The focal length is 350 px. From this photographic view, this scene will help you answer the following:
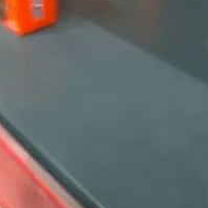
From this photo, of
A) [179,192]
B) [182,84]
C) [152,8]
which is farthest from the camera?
[152,8]

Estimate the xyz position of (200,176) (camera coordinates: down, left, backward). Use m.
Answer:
(0.045, -0.060, -0.228)

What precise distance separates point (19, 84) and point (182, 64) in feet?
0.453

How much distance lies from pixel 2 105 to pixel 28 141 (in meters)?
0.040

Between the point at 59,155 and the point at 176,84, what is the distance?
11.4 centimetres

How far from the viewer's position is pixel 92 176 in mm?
222

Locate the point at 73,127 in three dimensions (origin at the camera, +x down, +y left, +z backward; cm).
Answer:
(1.6, 2.2, -24.8)

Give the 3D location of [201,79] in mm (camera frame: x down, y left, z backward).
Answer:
(-20, -78, -291)

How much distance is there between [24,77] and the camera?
280mm

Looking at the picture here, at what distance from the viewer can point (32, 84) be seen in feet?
0.900

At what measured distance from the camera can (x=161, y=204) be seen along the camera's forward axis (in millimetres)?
213

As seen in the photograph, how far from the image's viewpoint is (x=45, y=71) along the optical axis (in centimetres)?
28.6

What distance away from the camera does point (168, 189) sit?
0.220 metres

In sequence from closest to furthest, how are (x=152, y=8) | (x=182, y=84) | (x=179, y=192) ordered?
(x=179, y=192) → (x=182, y=84) → (x=152, y=8)

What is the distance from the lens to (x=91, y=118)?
255 millimetres

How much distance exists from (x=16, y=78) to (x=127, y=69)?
0.093 m

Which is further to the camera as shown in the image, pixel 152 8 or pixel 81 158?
pixel 152 8

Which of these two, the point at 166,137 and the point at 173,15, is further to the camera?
the point at 173,15

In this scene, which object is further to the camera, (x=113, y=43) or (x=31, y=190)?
(x=113, y=43)

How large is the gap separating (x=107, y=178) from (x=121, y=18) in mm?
184

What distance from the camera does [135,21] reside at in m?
0.345

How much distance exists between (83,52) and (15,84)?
0.069 m

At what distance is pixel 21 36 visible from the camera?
0.317 meters
